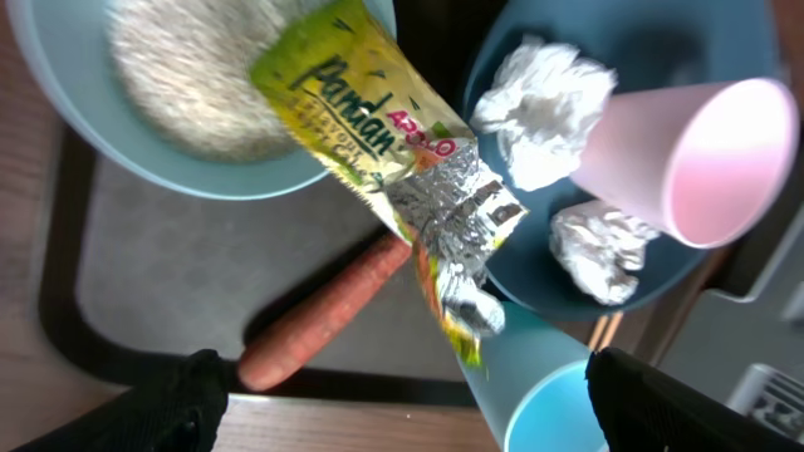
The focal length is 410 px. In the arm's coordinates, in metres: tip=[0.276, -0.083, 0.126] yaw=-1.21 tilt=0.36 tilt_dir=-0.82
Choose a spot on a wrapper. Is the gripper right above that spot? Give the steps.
Wrapper: at (601, 237)
Spot straight below the gripper: (317, 212)
Gap right in the image ≈ 0.157 m
Gap up in the image ≈ -0.018 m
Image right, in the arm's axes = (cos(yaw), sin(yaw)) = (cos(-1.21), sin(-1.21)) = (0.353, -0.936)
Image up, in the arm's axes = (-sin(yaw), cos(yaw)) = (0.936, 0.353)
Move = gap right × image right + gap up × image up = 0.157 × (0.353, -0.936) + (-0.018) × (0.936, 0.353) = (0.039, -0.153) m
New position = tip + move = (0.276, -0.083) + (0.039, -0.153) = (0.315, -0.236) m
Distance to move = √(0.039² + (-0.153)²) = 0.158 m
Lined up (within 0.02 m)? 0.158 ≥ 0.02, so no
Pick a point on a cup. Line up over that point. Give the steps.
Cup: at (657, 176)
Spot straight below the gripper: (317, 212)
Gap right in the image ≈ 0.136 m
Gap up in the image ≈ 0.028 m
Image right, in the arm's axes = (cos(yaw), sin(yaw)) = (cos(-1.21), sin(-1.21)) = (0.353, -0.936)
Image up, in the arm's axes = (-sin(yaw), cos(yaw)) = (0.936, 0.353)
Move = gap right × image right + gap up × image up = 0.136 × (0.353, -0.936) + 0.028 × (0.936, 0.353) = (0.074, -0.117) m
New position = tip + move = (0.276, -0.083) + (0.074, -0.117) = (0.350, -0.200) m
Distance to move = √(0.074² + (-0.117)²) = 0.138 m
Already lined up (within 0.02 m)? 0.138 ≥ 0.02, so no
